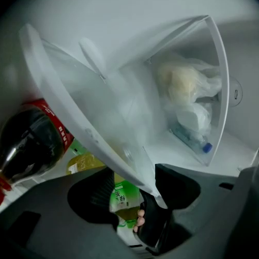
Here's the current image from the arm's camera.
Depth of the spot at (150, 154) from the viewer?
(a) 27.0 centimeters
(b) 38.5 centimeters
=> b
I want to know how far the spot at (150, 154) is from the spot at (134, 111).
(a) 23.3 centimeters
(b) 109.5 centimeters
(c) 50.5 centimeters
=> a
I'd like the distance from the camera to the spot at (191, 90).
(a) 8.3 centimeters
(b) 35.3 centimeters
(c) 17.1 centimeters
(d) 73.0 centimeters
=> c
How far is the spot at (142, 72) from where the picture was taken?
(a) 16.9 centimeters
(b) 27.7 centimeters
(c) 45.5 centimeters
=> b
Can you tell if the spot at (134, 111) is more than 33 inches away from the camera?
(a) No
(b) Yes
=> a
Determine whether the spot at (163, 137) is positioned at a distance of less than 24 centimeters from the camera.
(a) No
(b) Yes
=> a
